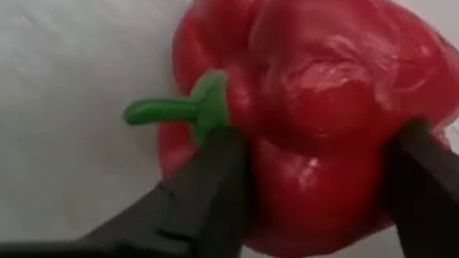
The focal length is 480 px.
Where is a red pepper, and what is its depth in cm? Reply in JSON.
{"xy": [311, 63], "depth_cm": 9.2}
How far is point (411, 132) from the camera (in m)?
0.098
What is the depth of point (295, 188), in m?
0.091
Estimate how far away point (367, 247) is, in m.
0.167
